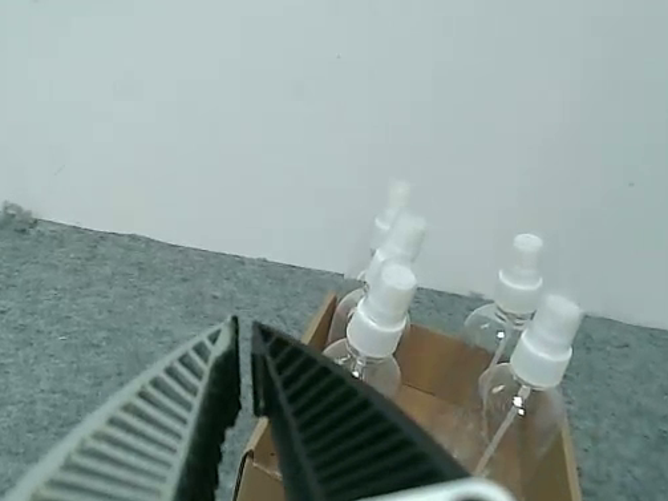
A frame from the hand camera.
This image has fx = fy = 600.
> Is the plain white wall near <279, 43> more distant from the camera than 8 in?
yes
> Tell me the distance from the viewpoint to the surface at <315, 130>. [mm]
518 mm
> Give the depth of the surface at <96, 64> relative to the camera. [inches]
19.0 in
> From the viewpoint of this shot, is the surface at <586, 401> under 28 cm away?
no
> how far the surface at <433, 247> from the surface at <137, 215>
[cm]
28.3 cm
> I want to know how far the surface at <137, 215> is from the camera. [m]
0.549 m
